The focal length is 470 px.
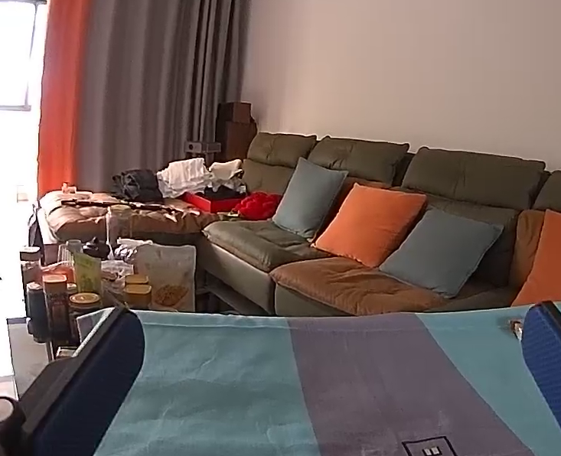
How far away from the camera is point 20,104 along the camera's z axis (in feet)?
10.884

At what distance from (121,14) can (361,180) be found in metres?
2.515

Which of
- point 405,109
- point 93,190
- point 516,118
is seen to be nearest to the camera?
point 516,118

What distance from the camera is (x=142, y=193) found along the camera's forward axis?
3031mm

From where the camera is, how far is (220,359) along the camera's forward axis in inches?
18.01

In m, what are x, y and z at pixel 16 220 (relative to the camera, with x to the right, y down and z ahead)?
(-2.188, -0.006, 3.445)

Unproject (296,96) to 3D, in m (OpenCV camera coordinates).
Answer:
(0.111, -0.968, 3.380)

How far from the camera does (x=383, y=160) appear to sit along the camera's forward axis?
240.4 centimetres

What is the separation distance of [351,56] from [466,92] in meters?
0.954

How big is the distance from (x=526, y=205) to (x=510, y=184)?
0.128 metres

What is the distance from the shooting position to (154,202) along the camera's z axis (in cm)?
298.4

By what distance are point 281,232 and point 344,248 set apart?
0.450 metres

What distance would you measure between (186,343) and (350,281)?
4.347 ft

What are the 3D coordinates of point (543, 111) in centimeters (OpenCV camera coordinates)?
(118.1, -50.9, 182.9)

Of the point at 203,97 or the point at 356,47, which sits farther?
the point at 203,97

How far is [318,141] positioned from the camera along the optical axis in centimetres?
290.4

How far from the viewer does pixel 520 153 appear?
1.948 meters

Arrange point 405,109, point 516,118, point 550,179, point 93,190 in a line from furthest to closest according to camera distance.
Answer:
point 93,190, point 405,109, point 516,118, point 550,179

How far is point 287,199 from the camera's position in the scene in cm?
266.1

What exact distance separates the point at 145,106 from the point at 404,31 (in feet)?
7.301

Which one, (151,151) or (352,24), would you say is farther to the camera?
(151,151)

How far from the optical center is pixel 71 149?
3439 mm
